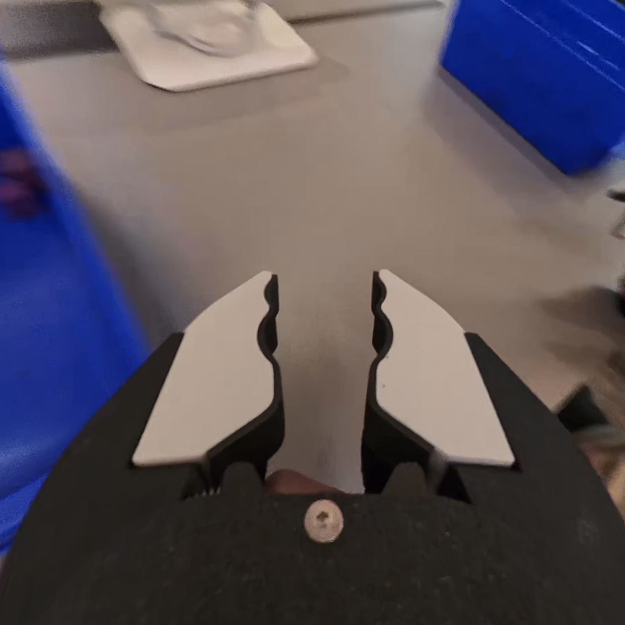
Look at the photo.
Of the spot at pixel (295,377) and the spot at pixel (242,521), the one farther from the camera is the spot at pixel (295,377).
In camera coordinates, the spot at pixel (161,361) has a depth of 3.4 inches.
With the spot at pixel (498,64) set to zero depth, the spot at pixel (567,24) sits at 2.4 inches.
Seen from the camera, the spot at pixel (565,367) lies at a depth of 11.0 inches.
Between the spot at pixel (242,521) and the spot at pixel (567,24), the distance is 29.4 inches.
The range from the camera to the spot at pixel (87,171) is 12.0 inches.
